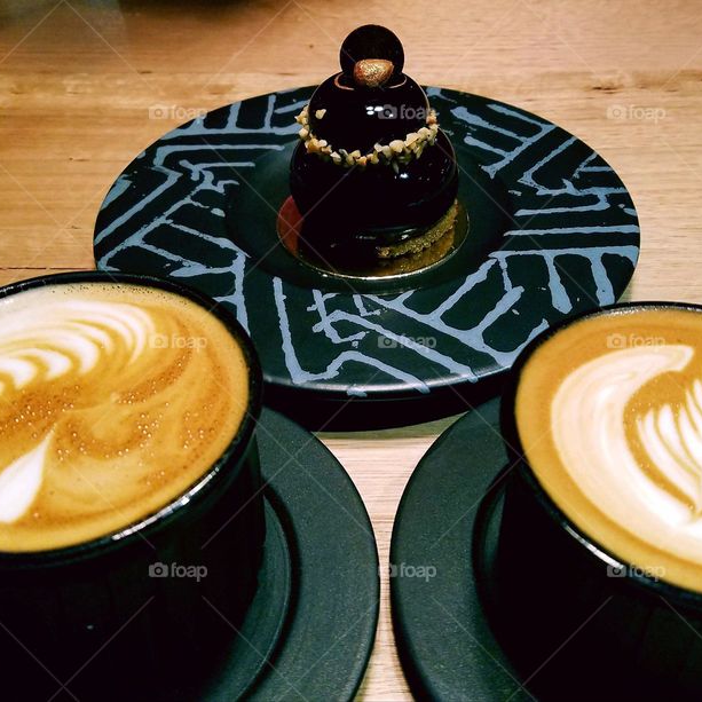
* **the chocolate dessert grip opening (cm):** 5.2
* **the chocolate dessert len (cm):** 7.9
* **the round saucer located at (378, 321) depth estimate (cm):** 33.2
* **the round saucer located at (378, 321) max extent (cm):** 17.2
